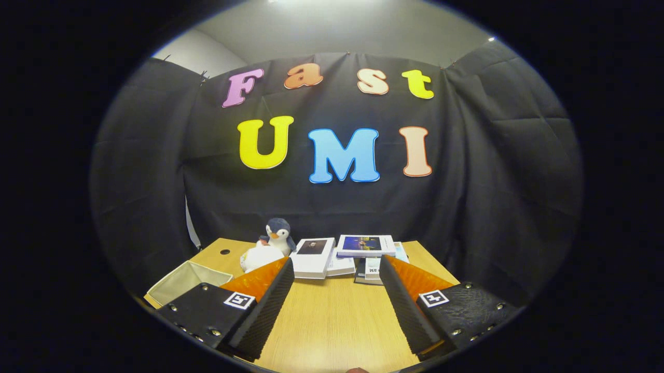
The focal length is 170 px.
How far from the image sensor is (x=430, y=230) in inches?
33.58

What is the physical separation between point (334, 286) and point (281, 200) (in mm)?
572

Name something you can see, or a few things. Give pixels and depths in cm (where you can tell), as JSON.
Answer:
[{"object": "beige fabric box", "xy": [179, 282]}, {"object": "wooden table", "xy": [332, 321]}, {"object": "penguin plush", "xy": [278, 234], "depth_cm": 64.1}]

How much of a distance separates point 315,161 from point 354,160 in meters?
0.19

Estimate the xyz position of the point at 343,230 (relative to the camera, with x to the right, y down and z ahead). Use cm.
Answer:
(3.8, 23.4, 90.0)

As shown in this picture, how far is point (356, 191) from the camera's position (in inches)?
34.05

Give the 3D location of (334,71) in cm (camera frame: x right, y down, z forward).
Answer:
(-1.0, -80.8, 73.8)

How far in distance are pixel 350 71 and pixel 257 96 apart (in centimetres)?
56.9

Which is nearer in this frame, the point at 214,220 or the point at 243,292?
the point at 243,292

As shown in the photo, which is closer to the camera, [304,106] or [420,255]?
[420,255]

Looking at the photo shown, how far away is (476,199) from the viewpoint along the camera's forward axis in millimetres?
645

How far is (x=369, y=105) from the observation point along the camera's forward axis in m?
0.78

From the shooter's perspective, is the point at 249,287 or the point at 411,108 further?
the point at 411,108

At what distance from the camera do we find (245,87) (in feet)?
2.48

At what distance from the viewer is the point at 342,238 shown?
0.74 meters

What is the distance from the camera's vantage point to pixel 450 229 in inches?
30.64

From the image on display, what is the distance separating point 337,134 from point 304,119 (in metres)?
0.20

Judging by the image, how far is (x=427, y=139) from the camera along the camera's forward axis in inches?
30.93
